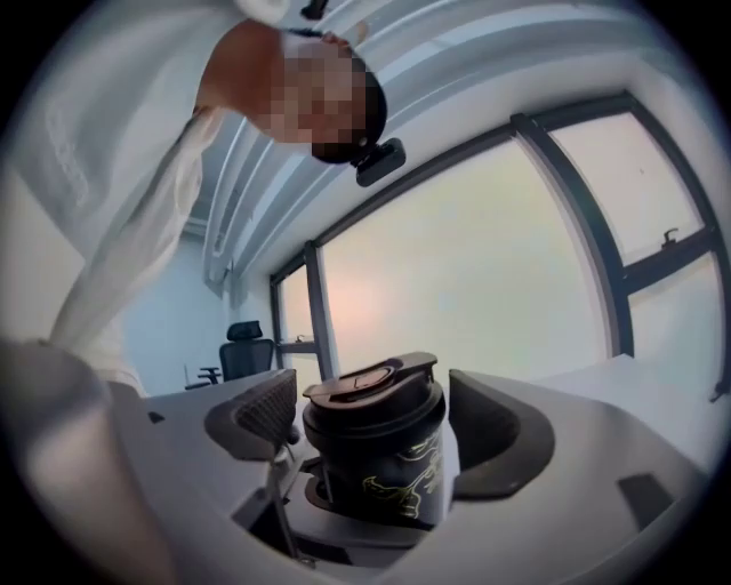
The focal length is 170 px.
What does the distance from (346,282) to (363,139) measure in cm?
116.7

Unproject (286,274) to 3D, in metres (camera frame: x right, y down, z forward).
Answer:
(-0.974, -0.178, 1.957)

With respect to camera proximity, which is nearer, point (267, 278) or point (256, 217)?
point (256, 217)

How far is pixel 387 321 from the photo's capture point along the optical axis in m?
1.05

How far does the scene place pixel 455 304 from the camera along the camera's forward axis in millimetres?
792

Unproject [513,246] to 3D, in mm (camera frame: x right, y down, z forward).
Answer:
(652, -194, 622)

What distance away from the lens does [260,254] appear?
1.71m

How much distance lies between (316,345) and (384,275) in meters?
0.81

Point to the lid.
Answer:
(368, 390)

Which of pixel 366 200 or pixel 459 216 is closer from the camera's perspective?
pixel 459 216

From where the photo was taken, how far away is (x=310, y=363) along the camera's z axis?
5.188ft

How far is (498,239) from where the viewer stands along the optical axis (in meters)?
0.67

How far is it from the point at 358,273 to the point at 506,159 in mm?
1155

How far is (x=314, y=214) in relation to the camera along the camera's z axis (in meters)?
1.31

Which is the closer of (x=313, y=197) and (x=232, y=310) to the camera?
(x=313, y=197)

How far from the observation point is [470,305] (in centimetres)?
74.3

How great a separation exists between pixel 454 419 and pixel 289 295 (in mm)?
2119

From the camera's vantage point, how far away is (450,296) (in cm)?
81.1
